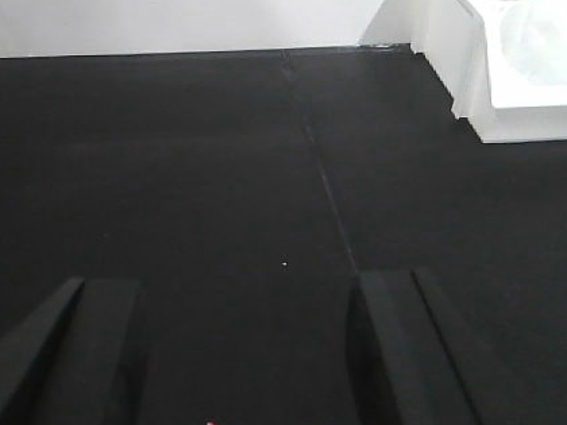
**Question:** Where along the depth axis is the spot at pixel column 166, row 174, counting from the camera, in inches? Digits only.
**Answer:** 22.0

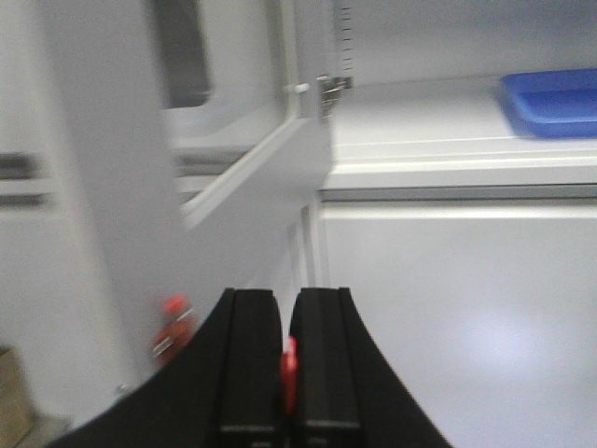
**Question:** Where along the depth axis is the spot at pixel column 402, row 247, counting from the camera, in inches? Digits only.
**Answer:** 25.0

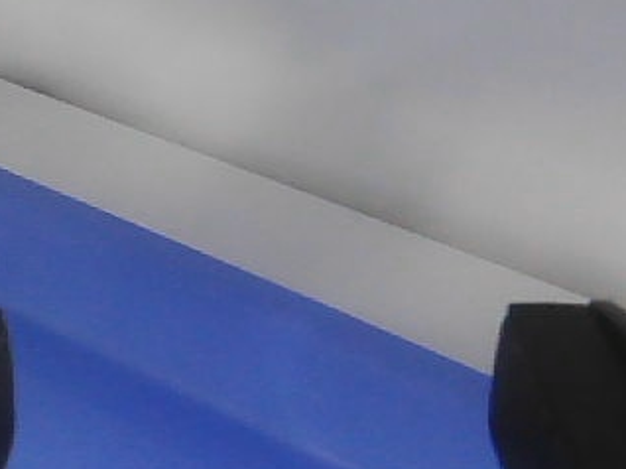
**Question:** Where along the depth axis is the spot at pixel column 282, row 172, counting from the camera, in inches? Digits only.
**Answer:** 17.0

